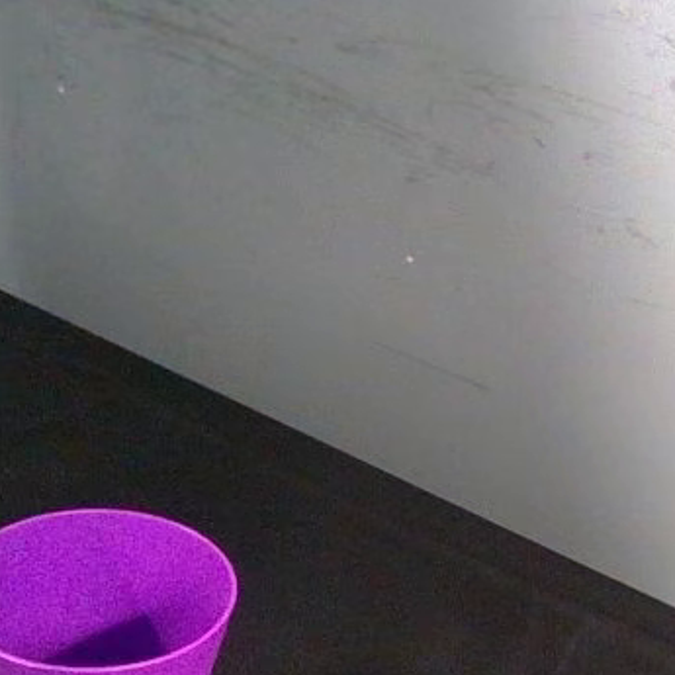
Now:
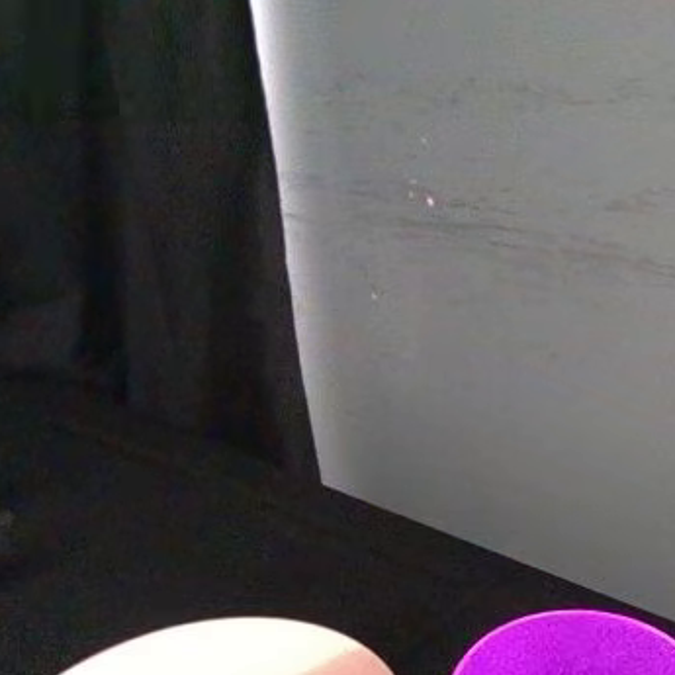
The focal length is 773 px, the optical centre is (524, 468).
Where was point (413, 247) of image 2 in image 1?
[116, 41]
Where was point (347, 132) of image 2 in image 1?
out of view
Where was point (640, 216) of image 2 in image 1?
[371, 63]
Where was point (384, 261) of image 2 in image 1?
[77, 50]
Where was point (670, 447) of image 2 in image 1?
[373, 313]
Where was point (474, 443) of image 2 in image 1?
[167, 282]
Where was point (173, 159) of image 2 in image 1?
out of view
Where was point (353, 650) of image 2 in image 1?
out of view
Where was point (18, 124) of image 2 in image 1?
out of view
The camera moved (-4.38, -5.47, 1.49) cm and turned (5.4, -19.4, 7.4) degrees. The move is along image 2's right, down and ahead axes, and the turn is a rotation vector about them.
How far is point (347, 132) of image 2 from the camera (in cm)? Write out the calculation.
Match in image 1: out of view, so can't triangulate
Depth ≈ 84.1 cm
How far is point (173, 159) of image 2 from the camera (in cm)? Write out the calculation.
Match in image 1: out of view, so can't triangulate
Depth ≈ 77.8 cm
